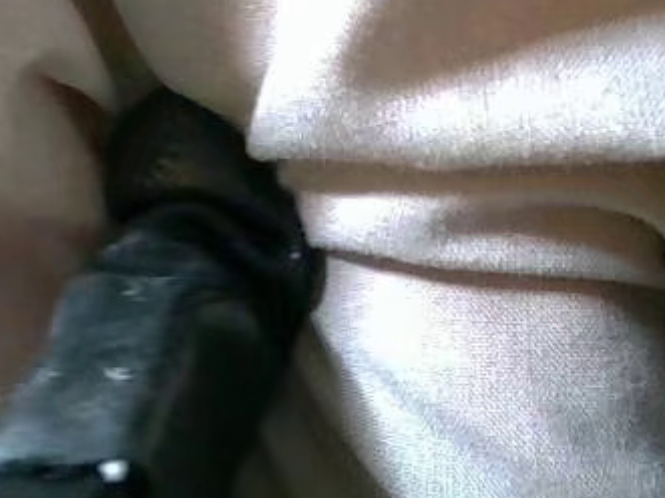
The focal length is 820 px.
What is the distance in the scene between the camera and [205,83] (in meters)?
0.078

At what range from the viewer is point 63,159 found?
0.081 m

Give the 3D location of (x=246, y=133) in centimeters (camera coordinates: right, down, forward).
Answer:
(-0.9, -1.2, 8.1)

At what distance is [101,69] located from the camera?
0.076 metres

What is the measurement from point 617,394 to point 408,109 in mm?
34

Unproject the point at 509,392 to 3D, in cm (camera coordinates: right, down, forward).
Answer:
(1.6, 1.3, 7.4)

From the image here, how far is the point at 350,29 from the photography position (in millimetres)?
60

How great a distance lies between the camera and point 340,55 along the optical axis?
0.062 meters

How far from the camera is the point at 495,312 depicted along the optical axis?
0.244ft

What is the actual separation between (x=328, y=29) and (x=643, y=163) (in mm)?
27

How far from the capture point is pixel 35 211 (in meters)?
0.082

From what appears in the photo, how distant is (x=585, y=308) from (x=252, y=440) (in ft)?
0.117

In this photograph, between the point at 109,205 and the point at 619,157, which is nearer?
the point at 619,157

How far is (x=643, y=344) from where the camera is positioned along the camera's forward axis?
2.93 inches

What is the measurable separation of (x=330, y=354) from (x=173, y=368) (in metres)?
0.020

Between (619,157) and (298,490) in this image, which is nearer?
(619,157)

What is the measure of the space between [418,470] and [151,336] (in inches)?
1.13

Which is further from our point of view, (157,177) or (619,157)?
(157,177)

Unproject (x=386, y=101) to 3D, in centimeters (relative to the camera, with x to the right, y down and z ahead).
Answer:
(0.4, -1.2, 6.4)

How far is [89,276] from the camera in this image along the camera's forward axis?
0.251 feet
